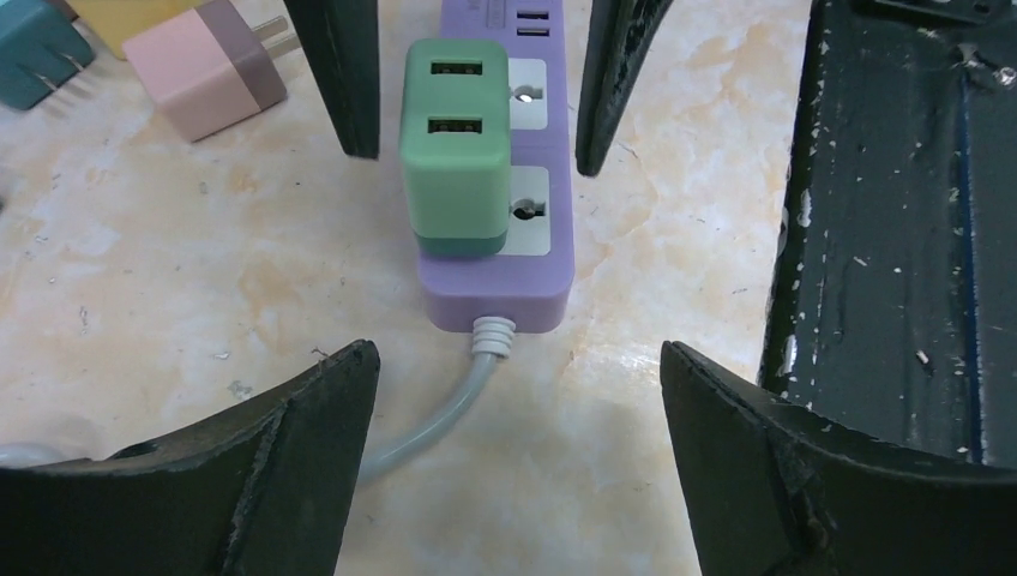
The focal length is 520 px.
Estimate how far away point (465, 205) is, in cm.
12.8
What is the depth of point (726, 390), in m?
0.105
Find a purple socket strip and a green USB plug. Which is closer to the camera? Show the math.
Purple socket strip: at (510, 287), depth ≈ 15.6 cm
Green USB plug: at (453, 131), depth ≈ 12.1 cm
Depths: 12.1 < 15.6
Closer to the camera: green USB plug
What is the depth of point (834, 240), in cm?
20.0
